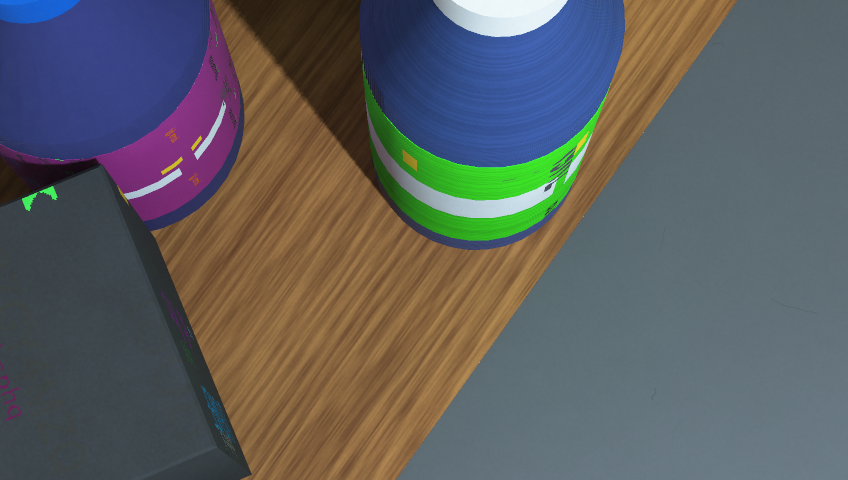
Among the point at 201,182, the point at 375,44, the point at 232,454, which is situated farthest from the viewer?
the point at 201,182

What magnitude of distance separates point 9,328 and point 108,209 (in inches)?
1.32

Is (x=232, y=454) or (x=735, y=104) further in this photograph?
(x=735, y=104)

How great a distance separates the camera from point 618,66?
1.842 ft

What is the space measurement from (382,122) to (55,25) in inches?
3.13

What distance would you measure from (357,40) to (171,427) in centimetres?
15.3

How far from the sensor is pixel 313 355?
548 mm

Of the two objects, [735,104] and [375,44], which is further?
[735,104]

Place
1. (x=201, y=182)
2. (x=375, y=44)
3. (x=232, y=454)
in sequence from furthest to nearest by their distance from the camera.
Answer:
1. (x=201, y=182)
2. (x=232, y=454)
3. (x=375, y=44)

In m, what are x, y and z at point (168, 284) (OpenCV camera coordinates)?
(-0.064, 0.011, 0.523)

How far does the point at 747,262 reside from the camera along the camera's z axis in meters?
0.55

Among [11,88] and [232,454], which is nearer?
[11,88]

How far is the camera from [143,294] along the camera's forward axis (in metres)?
0.45

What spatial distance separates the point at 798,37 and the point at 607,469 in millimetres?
129

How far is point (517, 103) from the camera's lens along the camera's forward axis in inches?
16.46

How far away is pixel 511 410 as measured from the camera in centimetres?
54.7

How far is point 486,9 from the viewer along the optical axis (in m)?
0.38

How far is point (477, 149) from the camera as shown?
16.98 inches

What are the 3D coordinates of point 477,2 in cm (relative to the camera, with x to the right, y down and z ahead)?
(1.0, -4.3, 38.0)

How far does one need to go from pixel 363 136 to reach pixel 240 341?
2.52 inches

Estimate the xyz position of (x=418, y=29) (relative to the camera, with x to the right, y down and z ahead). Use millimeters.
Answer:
(-1, -42, 411)

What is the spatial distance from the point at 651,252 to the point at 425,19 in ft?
0.55

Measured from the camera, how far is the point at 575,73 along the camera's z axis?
0.42m
